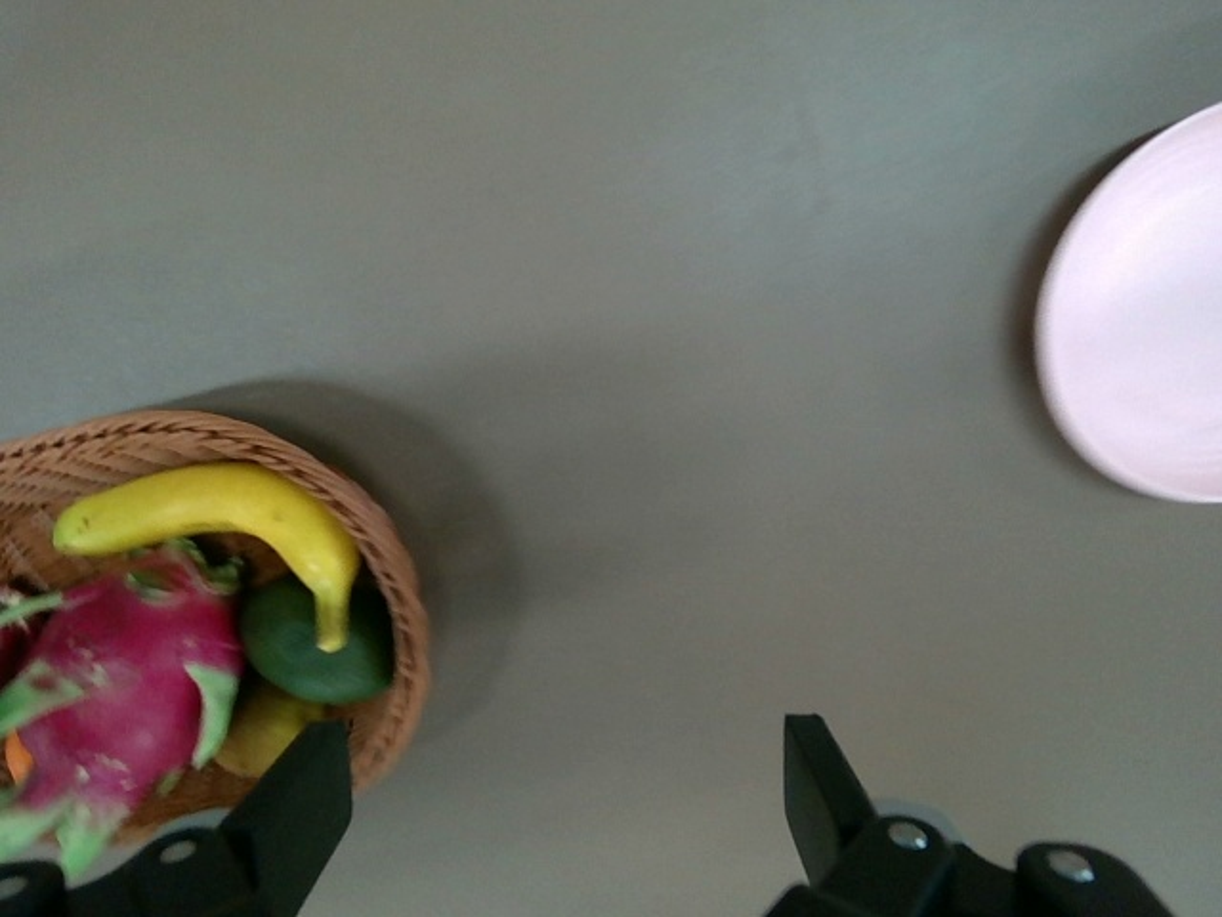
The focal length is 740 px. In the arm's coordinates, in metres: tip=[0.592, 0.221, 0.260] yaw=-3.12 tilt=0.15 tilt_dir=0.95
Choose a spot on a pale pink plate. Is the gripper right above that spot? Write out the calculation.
Pale pink plate: pixel (1131, 297)
Where the gripper would land: (634, 456)
Offset right in the picture ≈ 0.256 m
Offset up in the picture ≈ 0.086 m
Picture right, in the arm's axes = (cos(yaw), sin(yaw)) = (cos(-3.12), sin(-3.12)) = (-1.000, -0.022)
Picture up, in the arm's axes = (-sin(yaw), cos(yaw)) = (0.022, -1.000)
Move = offset right · picture right + offset up · picture up = 0.256 · (-1.000, -0.022) + 0.086 · (0.022, -1.000) = (-0.254, -0.092) m
Target = tip + move = (0.592, 0.221) + (-0.254, -0.092) = (0.338, 0.129) m
Distance to move = √((-0.254)² + (-0.092)²) = 0.270 m
Lined up (within 0.02 m)? 0.270 ≥ 0.02, so no
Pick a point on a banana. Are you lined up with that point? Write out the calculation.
Banana: pixel (205, 497)
Where the gripper would land: (634, 456)
Offset right in the picture ≈ -0.220 m
Offset up in the picture ≈ -0.010 m
Picture right, in the arm's axes = (cos(yaw), sin(yaw)) = (cos(-3.12), sin(-3.12)) = (-1.000, -0.022)
Picture up, in the arm's axes = (-sin(yaw), cos(yaw)) = (0.022, -1.000)
Move = offset right · picture right + offset up · picture up = -0.220 · (-1.000, -0.022) + (-0.010) · (0.022, -1.000) = (0.220, 0.015) m
Target = tip + move = (0.592, 0.221) + (0.220, 0.015) = (0.812, 0.236) m
Distance to move = √(0.220² + 0.015²) = 0.221 m
Lined up (within 0.02 m)? 0.221 ≥ 0.02, so no
